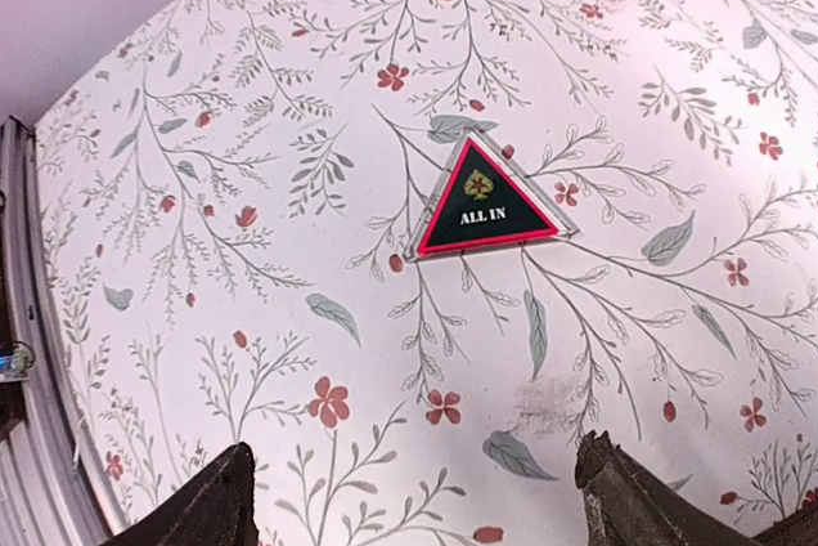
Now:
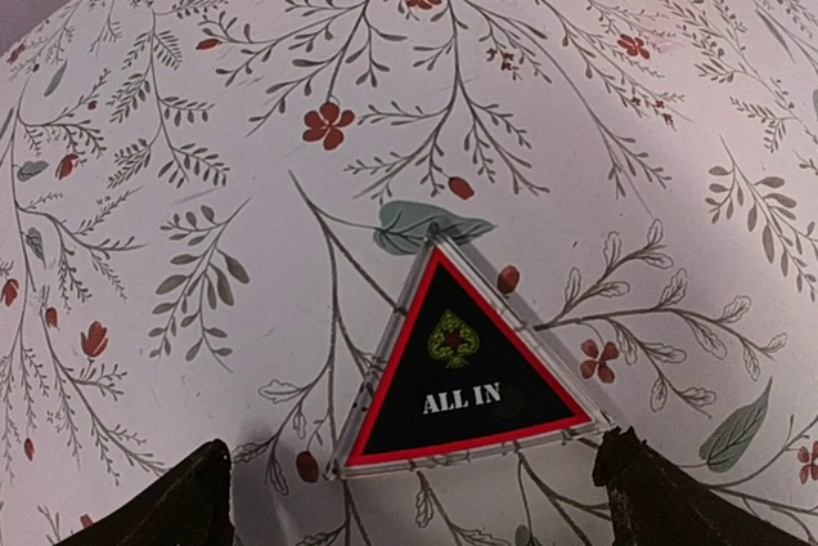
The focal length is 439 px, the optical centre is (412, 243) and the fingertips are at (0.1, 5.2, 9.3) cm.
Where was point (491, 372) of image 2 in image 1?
[499, 202]
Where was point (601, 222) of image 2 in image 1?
[564, 118]
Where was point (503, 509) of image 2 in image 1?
[514, 280]
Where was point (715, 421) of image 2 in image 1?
[651, 233]
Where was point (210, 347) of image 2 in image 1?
[331, 205]
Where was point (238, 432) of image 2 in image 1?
[352, 249]
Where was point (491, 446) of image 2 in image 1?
[503, 242]
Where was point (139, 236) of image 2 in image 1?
[274, 151]
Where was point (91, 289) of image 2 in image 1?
[241, 187]
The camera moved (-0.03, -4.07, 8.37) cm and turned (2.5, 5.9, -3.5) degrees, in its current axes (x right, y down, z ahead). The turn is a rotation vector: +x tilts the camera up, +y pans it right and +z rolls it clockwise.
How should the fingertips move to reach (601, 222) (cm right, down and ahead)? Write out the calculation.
Match in image 1: (564, 118)
Lens distortion: small
Without the rotation = (564, 118) rotated by (-2.5, -5.9, 3.5) degrees = (520, 150)
Parallax in x = 520 - 601 = -81 px
Pixels from centre = 520 - 412 = 108 px
Depth = (focal length * move right - pixels from centre * move ahead) / parallax = (439 * (-0.03) - 108 * 8.37) / (-81) = (-13.17 - 903.96) / (-81) = -917.13 / (-81) = 11.3 cm
Right of the camera ~ 5.2 cm
Down from the camera ~ -0.6 cm
Offset = (right, down, depth) - fingertips = (5.2, -0.6, 11.3) - (0.1, 5.2, 9.3) = (5.1, -5.8, 2.0) cm
Between the fingers? no
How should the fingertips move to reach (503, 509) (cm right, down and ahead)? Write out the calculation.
Match in image 1: (514, 280)
Lens distortion: too large to triangulate
Depth by eye ~ 9.2 cm
Right of the camera ~ 2.2 cm
Down from the camera ~ 6.4 cm
Offset = (right, down, depth) - fingertips = (2.2, 6.4, 9.2) - (0.1, 5.2, 9.3) = (2.1, 1.2, -0.1) cm
Between the fingers? maybe
